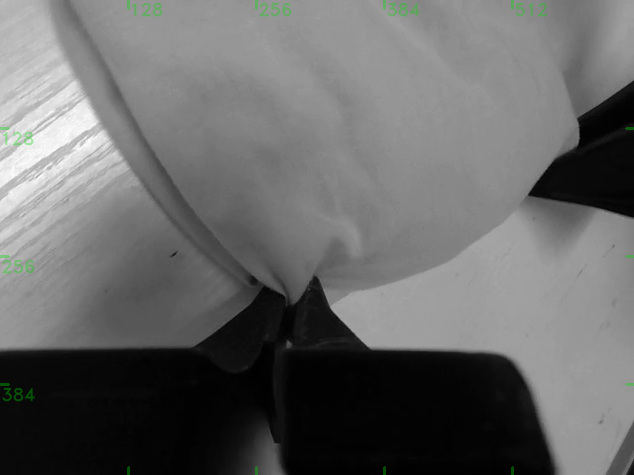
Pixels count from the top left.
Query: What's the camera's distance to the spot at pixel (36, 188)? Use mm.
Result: 113 mm
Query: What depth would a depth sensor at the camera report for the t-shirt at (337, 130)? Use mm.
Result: 123 mm
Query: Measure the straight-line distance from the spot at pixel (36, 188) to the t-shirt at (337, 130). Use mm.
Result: 92 mm
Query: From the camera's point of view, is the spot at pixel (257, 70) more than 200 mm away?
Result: no
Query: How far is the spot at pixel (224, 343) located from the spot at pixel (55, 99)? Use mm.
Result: 91 mm
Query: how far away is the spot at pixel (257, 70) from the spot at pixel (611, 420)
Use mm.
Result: 349 mm
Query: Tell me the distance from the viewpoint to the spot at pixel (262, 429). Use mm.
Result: 76 mm
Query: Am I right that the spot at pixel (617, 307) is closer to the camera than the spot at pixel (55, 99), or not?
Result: no
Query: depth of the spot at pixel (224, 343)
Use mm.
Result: 83 mm
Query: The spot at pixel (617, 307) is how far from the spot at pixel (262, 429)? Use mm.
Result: 307 mm
